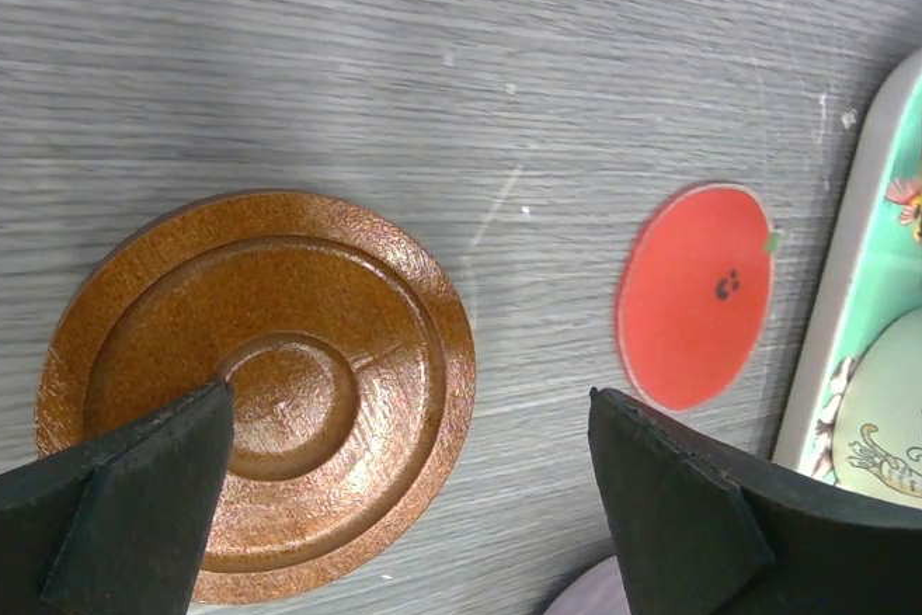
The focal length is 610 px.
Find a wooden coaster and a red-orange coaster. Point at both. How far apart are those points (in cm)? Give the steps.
Wooden coaster: pixel (271, 292), depth ≈ 14.2 cm
Red-orange coaster: pixel (692, 295), depth ≈ 22.2 cm
Gap across the image ≈ 13.5 cm
Depth gap = 22.2 - 14.2 = 8.0 cm
Straight-line distance = sqrt(gap across the image^2 + depth gap^2) = sqrt(13.5^2 + 8.0^2) = 15.7 cm
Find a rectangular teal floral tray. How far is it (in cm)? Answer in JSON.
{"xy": [891, 274], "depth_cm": 27.0}
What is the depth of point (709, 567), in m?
0.087
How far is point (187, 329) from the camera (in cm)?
13.7
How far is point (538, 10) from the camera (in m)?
0.165
